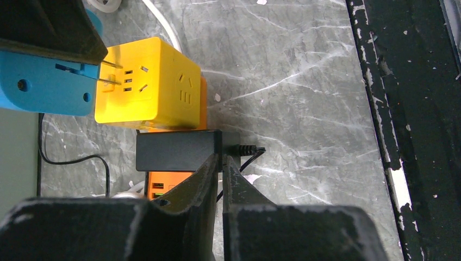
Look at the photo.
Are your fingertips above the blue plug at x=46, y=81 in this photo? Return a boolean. false
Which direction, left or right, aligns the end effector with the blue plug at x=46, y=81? left
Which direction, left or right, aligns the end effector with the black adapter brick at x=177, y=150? left
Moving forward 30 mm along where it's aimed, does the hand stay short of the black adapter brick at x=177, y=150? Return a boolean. false
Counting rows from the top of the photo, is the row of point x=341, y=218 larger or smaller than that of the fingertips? larger
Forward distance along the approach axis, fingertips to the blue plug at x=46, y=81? 1.4 cm
